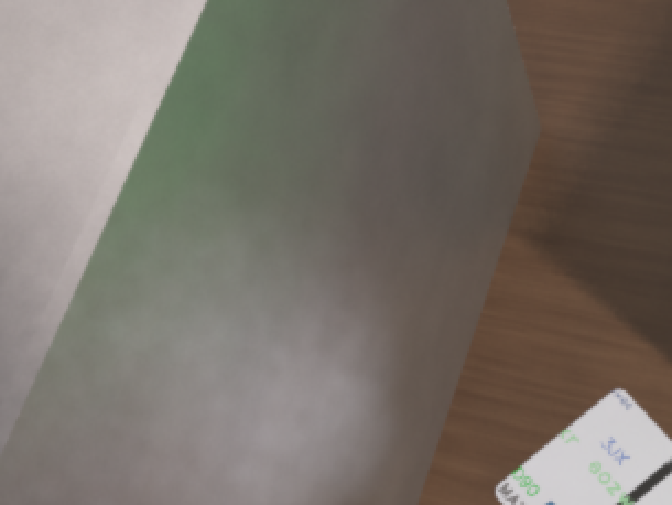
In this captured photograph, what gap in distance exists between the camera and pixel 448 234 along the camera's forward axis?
0.438 m

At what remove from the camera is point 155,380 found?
11.12 inches

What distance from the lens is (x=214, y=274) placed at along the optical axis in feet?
0.972

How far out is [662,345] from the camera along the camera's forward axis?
469mm

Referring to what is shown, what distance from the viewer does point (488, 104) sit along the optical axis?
0.448 metres

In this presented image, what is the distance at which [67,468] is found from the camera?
25.9 cm

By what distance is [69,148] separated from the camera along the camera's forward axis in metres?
0.261

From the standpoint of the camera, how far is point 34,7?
27.8 centimetres

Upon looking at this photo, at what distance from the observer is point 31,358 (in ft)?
0.801
